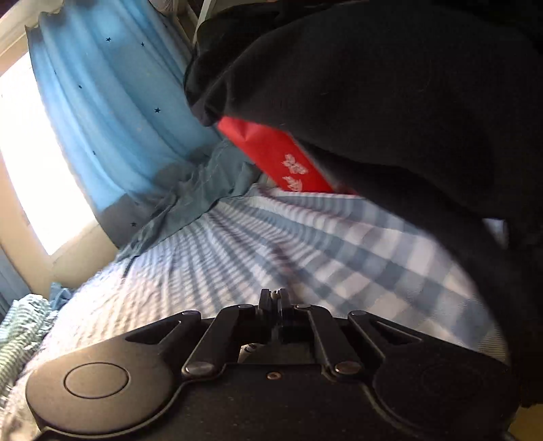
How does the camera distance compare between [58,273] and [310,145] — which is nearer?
[310,145]

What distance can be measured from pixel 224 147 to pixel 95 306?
0.880 m

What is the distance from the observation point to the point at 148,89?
118.7 cm

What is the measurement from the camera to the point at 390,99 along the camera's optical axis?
0.131m

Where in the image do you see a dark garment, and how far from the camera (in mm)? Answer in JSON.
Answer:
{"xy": [373, 102], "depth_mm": 141}

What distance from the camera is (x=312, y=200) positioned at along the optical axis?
41.2cm

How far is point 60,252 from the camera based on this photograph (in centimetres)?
116.4

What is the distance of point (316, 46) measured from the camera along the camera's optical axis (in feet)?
0.519

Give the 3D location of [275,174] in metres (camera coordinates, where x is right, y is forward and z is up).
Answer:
(0.001, 0.513, 0.121)

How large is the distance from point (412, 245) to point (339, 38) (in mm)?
189

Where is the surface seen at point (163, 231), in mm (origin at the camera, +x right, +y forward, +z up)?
(-498, 1057, 8)

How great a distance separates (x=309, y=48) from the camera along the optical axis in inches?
6.46

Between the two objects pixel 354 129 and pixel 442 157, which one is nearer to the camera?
pixel 442 157

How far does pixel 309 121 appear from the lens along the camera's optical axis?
18.9cm

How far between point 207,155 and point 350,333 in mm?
1452

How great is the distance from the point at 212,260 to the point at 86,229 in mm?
1232

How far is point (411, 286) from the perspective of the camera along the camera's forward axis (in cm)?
18.9

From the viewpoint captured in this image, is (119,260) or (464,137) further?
(119,260)
